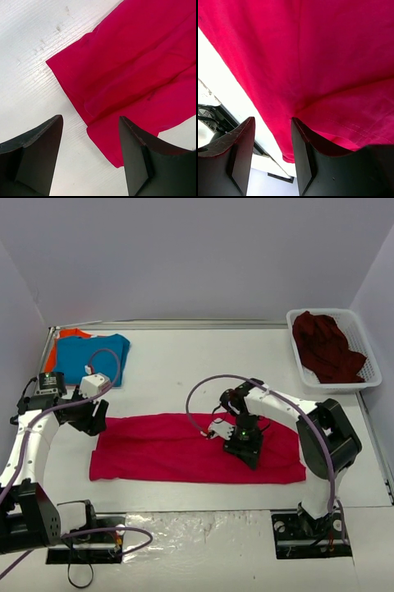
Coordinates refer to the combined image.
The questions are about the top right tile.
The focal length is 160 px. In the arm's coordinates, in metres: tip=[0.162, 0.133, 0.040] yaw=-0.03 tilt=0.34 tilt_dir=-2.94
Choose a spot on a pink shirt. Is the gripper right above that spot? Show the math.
Pink shirt: at (327, 49)
Where the gripper would land: (280, 98)
Error right in the picture ≈ 0.030 m
Error up in the picture ≈ 0.064 m
Picture right, in the arm's axes = (cos(yaw), sin(yaw)) = (cos(-0.03), sin(-0.03)) = (1.000, -0.030)
Picture up, in the arm's axes = (-sin(yaw), cos(yaw)) = (0.030, 1.000)
Move = error right * picture right + error up * picture up = 0.030 * (1.000, -0.030) + 0.064 * (0.030, 1.000) = (0.032, 0.063) m
New position = tip + move = (0.162, 0.133) + (0.032, 0.063) = (0.194, 0.196) m
Distance to move = sqrt(0.032^2 + 0.063^2) = 0.071 m
Lined up (within 0.02 m)? 0.071 >= 0.02, so no
